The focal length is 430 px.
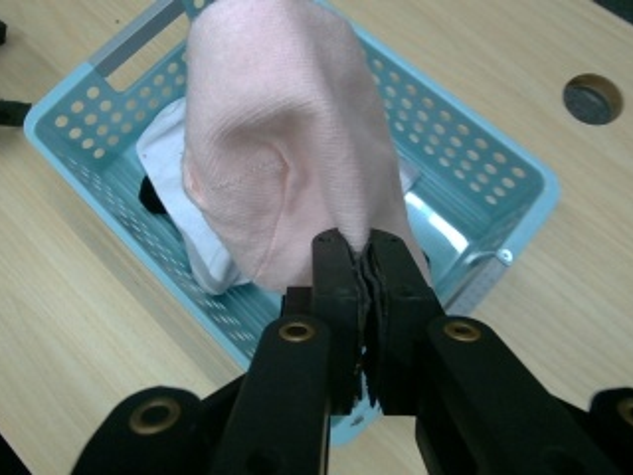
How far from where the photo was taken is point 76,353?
1.073 ft

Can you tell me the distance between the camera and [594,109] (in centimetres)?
36.5

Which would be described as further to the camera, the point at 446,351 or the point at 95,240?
the point at 95,240

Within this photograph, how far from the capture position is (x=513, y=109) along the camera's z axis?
36.1 centimetres

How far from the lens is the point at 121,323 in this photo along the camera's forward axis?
0.331 m

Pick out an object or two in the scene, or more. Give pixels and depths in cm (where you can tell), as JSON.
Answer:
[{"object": "pink sock", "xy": [281, 149]}, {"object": "basket", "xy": [513, 163], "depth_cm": 27.2}]

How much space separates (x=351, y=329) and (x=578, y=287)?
0.308m

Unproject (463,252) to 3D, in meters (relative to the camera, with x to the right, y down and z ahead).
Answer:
(0.112, 0.011, 0.328)

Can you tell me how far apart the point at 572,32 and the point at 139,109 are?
0.378m

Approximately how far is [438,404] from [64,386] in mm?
338

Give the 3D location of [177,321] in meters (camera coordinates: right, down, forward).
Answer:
(-0.107, 0.064, 0.329)

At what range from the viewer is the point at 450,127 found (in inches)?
11.54

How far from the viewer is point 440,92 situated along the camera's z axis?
278mm

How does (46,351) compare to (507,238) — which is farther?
(46,351)

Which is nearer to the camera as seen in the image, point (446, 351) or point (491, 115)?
point (446, 351)

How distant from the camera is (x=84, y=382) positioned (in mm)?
321

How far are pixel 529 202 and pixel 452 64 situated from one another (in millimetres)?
171

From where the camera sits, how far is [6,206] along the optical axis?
1.183ft
